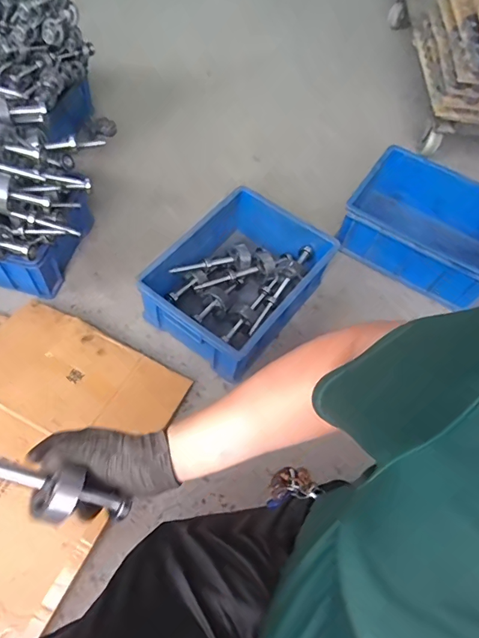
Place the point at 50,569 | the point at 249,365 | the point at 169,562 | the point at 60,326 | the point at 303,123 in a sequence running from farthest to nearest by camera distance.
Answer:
the point at 303,123 → the point at 249,365 → the point at 60,326 → the point at 50,569 → the point at 169,562

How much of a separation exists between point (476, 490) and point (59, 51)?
1401 mm

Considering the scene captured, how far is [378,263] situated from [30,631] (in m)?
1.133

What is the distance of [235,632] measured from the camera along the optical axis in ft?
1.168

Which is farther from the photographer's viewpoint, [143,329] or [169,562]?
[143,329]

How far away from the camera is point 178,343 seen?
1005mm

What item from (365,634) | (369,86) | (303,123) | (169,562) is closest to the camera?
(365,634)

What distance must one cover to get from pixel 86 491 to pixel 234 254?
2.441ft

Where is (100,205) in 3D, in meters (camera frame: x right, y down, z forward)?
(-0.404, -0.323, 1.216)

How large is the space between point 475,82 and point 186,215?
0.855 metres

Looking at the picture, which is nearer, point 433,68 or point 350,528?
point 350,528

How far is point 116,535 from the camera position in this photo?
752mm

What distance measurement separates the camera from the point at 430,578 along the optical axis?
7.13 inches

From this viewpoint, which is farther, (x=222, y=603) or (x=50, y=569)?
(x=50, y=569)

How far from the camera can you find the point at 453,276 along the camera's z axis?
1.109 m

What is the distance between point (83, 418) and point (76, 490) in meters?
0.428

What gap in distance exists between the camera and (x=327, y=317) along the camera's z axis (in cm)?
110.4

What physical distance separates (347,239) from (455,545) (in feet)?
3.542

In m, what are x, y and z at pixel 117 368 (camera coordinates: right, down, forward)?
(-0.267, 0.109, 0.887)

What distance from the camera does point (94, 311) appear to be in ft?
3.358

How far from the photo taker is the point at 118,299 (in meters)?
1.046

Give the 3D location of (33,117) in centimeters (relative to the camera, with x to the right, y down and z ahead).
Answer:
(-45.2, -43.6, 92.6)

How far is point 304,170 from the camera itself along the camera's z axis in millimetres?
1425
